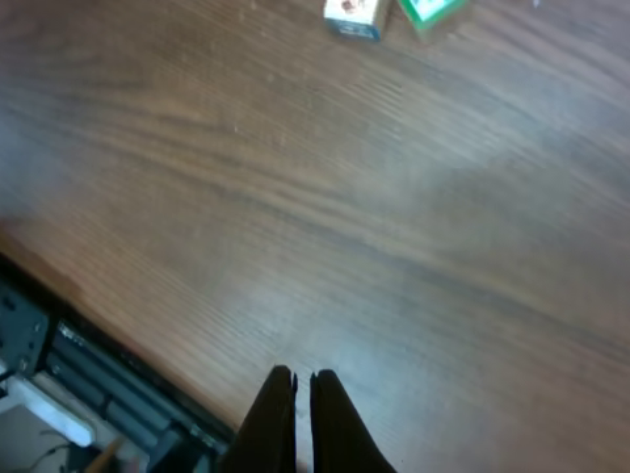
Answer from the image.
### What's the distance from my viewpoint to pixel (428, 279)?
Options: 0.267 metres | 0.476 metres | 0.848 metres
0.267 metres

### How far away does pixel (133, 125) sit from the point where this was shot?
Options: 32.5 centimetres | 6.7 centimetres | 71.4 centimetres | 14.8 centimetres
32.5 centimetres

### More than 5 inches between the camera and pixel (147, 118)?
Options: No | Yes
Yes

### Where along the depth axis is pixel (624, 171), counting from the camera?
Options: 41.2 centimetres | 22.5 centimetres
22.5 centimetres

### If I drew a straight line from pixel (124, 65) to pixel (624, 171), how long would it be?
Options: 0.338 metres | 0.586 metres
0.338 metres

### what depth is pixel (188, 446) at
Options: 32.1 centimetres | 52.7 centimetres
32.1 centimetres

